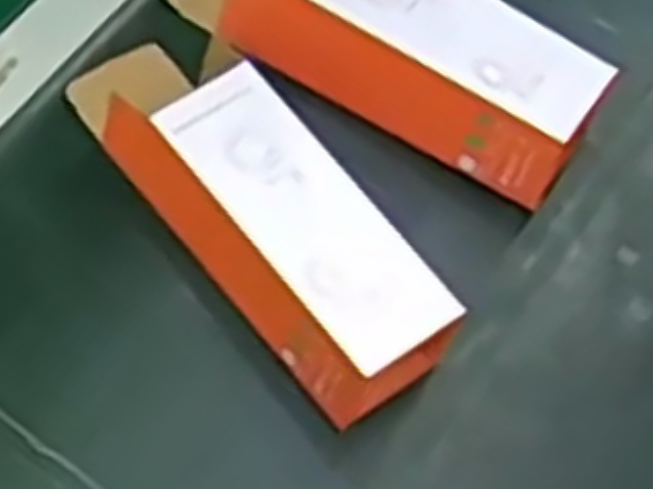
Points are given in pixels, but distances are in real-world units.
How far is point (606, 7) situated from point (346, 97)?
0.580 feet

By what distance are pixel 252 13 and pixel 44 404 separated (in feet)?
0.800

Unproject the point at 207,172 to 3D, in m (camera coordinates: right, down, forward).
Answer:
(-0.058, -0.035, 0.677)

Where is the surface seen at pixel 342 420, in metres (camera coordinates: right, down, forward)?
(0.008, 0.087, 0.683)

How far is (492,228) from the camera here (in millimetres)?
755

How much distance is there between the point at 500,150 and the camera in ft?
2.394

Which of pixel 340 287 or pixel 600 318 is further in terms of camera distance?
pixel 600 318

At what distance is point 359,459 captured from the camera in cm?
67.9

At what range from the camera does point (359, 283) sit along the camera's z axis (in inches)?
25.70

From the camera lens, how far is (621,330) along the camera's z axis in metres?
0.729

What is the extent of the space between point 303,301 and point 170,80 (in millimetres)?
178

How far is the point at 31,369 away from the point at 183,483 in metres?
0.095

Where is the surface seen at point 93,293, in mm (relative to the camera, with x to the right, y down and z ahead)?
(-118, 25, 690)

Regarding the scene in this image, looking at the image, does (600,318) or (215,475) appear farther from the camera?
(600,318)

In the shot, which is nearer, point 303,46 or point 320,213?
point 320,213

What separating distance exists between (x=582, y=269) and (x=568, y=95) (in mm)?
92

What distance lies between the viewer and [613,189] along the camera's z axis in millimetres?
768

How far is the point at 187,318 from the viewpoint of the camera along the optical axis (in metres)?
0.689

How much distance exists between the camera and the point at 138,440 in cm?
66.3

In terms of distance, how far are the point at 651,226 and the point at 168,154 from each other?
10.33 inches

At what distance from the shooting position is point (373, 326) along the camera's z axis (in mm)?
643
